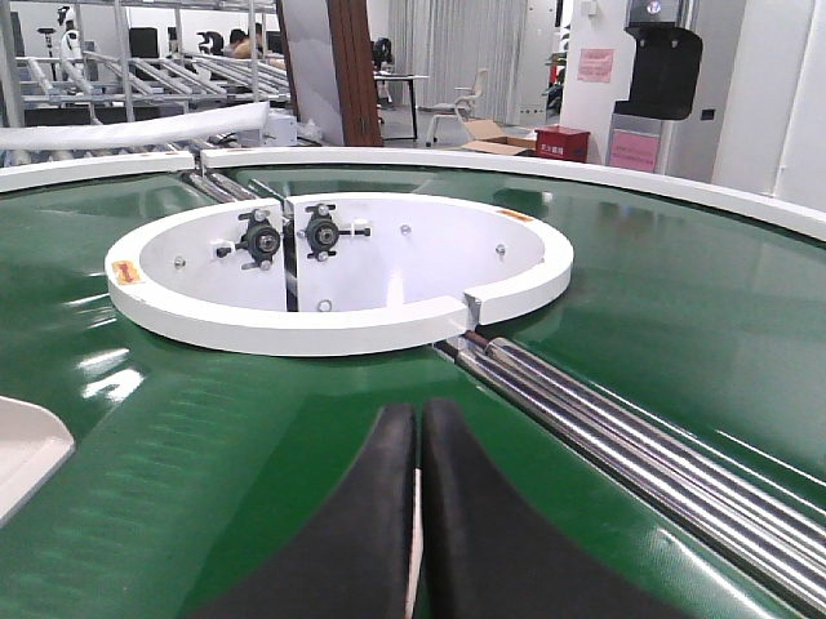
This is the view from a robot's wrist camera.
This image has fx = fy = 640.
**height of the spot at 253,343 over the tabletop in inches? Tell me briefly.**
Its height is 0.7 inches.

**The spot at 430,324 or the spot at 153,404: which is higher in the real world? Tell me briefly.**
The spot at 430,324 is higher.

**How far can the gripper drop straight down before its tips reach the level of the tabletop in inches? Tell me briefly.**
The tips are 9.3 inches up.

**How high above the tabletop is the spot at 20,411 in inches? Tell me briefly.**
Its height is 1.2 inches.

